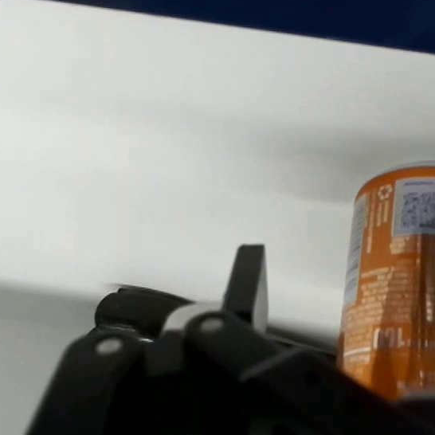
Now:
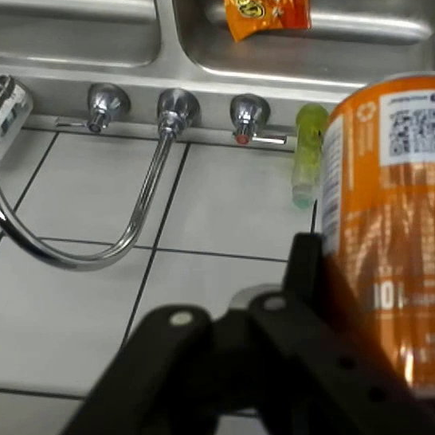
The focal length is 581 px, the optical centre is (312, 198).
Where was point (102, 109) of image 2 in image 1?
out of view
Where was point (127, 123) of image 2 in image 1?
out of view
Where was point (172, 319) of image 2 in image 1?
on the gripper
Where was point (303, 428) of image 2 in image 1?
on the gripper
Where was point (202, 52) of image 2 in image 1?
out of view
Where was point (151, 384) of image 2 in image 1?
on the gripper
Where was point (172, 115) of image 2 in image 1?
out of view
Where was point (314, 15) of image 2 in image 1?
out of view
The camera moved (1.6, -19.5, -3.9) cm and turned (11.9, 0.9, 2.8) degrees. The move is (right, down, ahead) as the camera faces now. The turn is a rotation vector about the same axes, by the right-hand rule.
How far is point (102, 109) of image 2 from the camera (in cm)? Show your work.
In image 1: out of view, so can't triangulate
Depth ≈ 81.7 cm
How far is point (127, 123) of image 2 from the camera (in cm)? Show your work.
In image 1: out of view, so can't triangulate
Depth ≈ 87.6 cm
